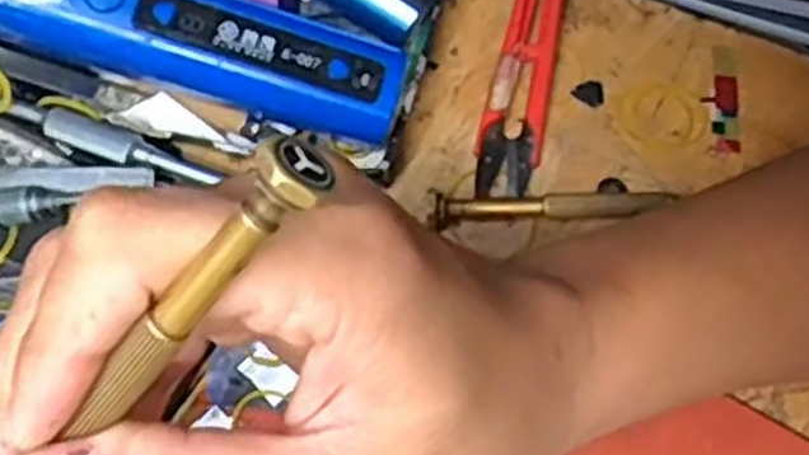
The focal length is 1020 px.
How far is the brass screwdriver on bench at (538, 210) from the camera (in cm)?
36.4
